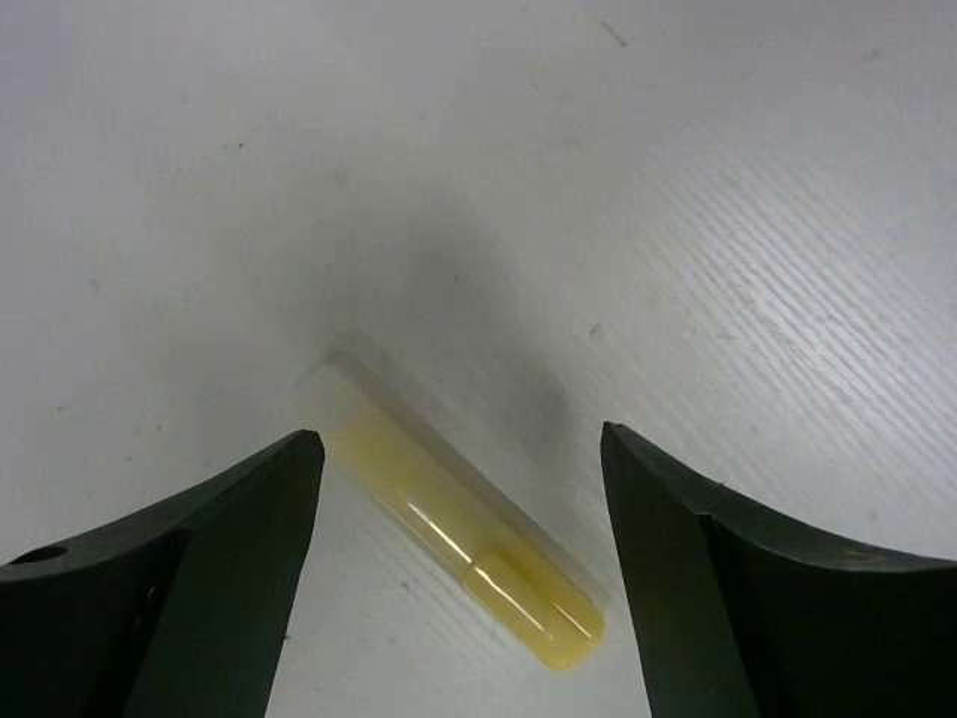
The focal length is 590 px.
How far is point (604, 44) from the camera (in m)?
0.16
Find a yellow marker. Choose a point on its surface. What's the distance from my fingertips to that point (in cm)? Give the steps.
Where the fingertips would meet: pixel (460, 440), depth ≈ 14.9 cm
Yellow marker: pixel (446, 519), depth ≈ 18.0 cm
Ahead = object depth - fingertip depth = 18.0 - 14.9 = 3.1 cm
Right of the fingertips ≈ -0.5 cm
Down from the fingertips ≈ 2.8 cm
Total distance = √(ahead² + right² + down²) = √(3.1² + (-0.5)² + 2.8²) = 4.2 cm
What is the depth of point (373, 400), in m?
0.18
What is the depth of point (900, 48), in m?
0.15
